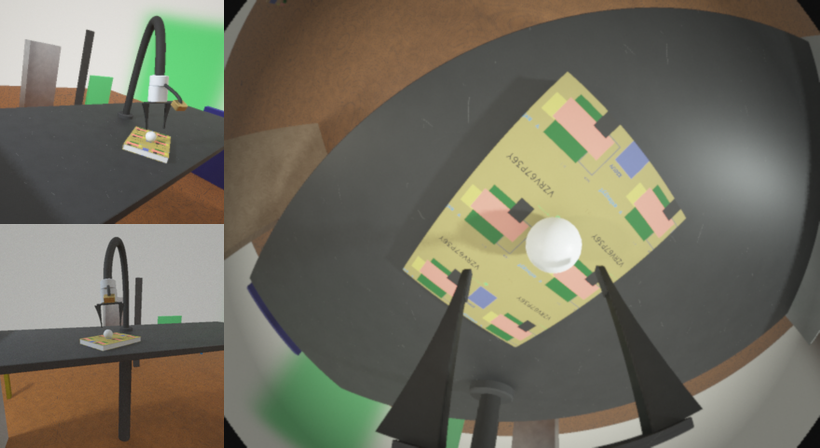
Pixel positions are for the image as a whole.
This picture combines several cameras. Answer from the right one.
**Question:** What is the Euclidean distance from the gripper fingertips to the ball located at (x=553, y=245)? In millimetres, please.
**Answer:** ~22 millimetres

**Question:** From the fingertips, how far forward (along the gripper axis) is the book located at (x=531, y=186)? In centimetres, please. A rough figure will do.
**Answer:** ~6 centimetres

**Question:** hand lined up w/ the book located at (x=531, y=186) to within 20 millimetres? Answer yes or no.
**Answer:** no

